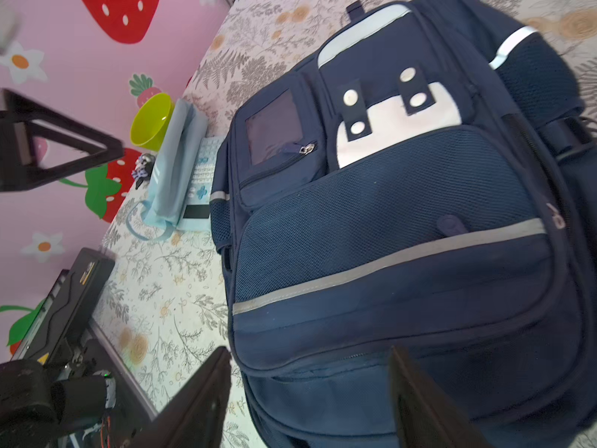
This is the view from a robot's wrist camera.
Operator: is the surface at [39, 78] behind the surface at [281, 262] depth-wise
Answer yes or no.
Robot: Yes.
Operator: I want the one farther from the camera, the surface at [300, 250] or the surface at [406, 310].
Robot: The surface at [300, 250].
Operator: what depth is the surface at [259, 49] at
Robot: 49.5 centimeters.
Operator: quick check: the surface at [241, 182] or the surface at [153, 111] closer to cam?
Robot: The surface at [241, 182].
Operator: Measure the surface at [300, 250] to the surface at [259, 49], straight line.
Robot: 45.5 centimeters.
